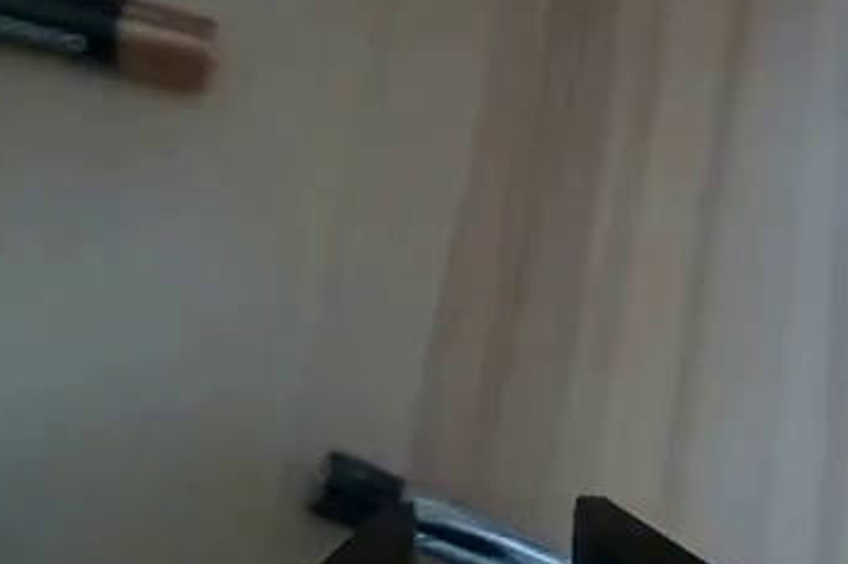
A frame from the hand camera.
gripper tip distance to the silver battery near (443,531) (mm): 15
